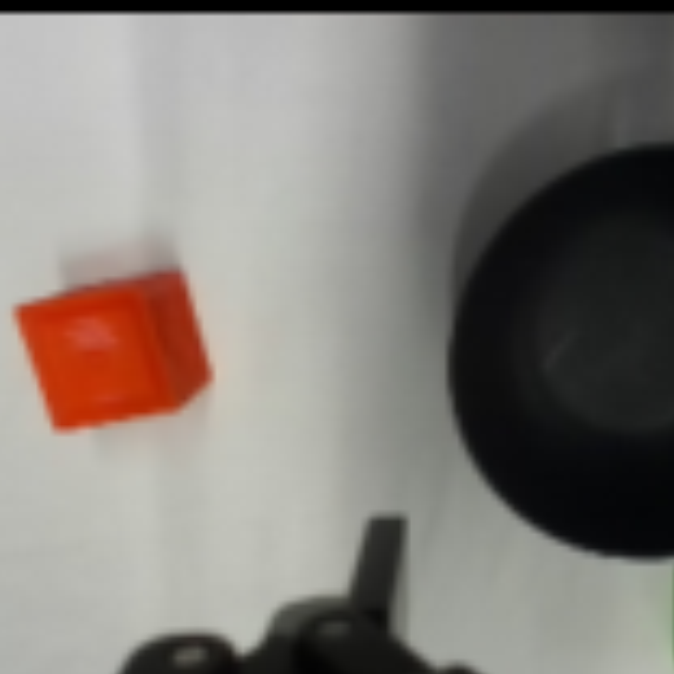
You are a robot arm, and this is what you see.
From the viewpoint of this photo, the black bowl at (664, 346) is 35.8cm away.
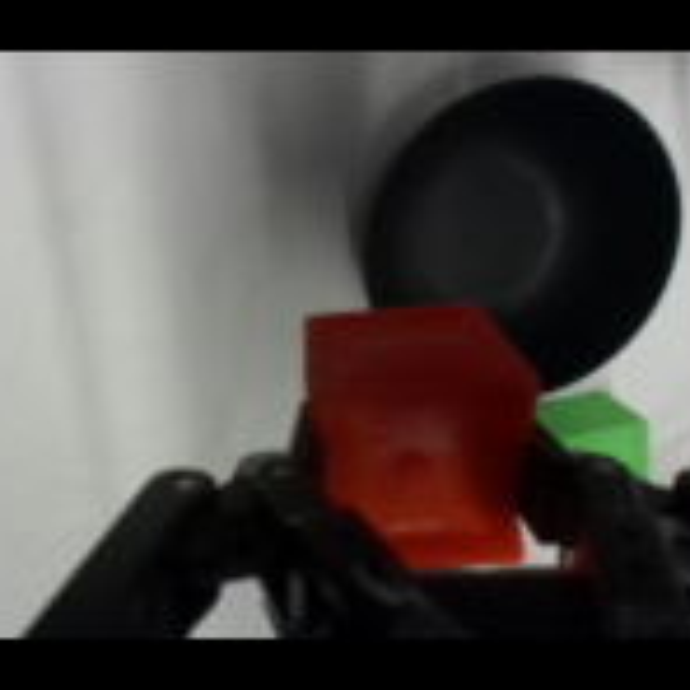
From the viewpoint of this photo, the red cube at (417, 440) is 13.1cm away.
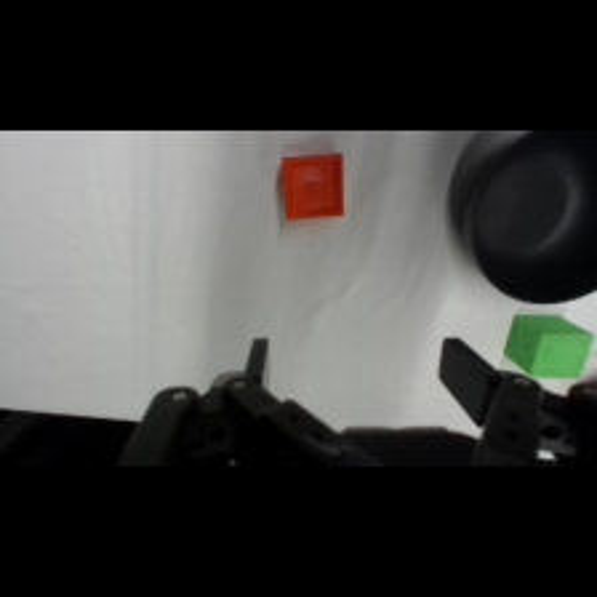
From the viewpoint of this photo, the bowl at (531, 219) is 35.5cm away.
